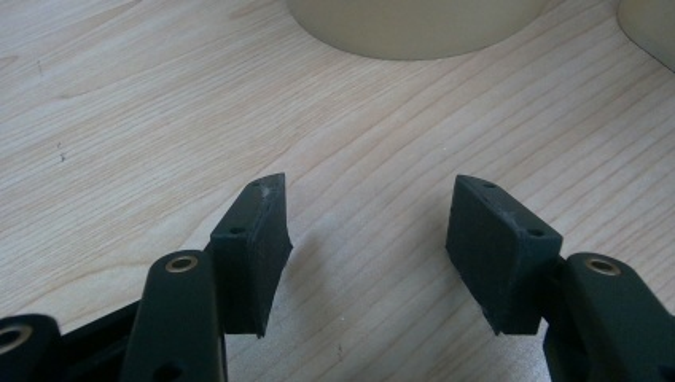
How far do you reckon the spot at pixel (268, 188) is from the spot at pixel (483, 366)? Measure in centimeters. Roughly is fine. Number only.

8

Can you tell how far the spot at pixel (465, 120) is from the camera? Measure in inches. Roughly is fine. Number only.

5

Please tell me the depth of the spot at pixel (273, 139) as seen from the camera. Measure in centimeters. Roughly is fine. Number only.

14

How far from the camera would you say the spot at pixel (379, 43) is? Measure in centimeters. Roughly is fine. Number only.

14

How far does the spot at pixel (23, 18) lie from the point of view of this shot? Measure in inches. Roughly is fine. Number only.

8

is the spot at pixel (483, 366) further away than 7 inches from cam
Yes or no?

no

